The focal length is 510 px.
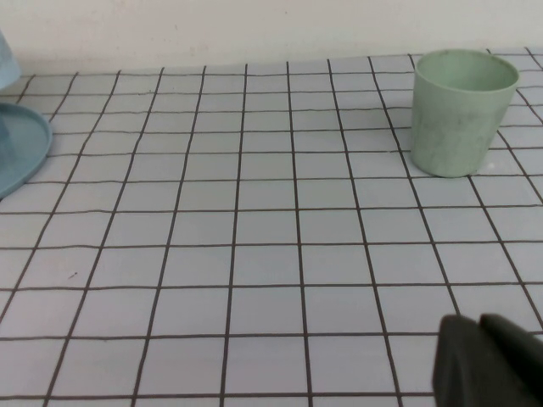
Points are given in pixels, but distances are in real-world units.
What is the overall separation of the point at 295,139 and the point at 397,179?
0.317 ft

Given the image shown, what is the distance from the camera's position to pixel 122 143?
44.7 cm

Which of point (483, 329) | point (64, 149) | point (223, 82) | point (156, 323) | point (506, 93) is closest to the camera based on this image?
point (483, 329)

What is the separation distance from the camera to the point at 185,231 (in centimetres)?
36.4

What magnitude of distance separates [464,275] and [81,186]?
11.28 inches

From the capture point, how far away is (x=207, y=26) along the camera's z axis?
0.533m

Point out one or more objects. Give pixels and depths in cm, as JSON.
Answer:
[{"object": "green cup", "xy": [461, 110], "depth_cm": 36.4}]

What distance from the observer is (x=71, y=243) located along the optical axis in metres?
0.355

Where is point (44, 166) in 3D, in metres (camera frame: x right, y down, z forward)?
(-0.179, -0.035, 0.421)

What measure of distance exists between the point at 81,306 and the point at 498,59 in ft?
1.122

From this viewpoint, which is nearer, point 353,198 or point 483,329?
point 483,329

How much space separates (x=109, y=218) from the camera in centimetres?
37.5

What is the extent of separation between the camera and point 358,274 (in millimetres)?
334

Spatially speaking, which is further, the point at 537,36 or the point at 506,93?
the point at 537,36

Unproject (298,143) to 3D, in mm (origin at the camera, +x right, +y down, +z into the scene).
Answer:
(29, -58, 447)

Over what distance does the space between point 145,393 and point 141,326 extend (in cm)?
4.4

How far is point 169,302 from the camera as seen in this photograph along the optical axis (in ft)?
1.039

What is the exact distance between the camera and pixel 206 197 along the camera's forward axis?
0.393m
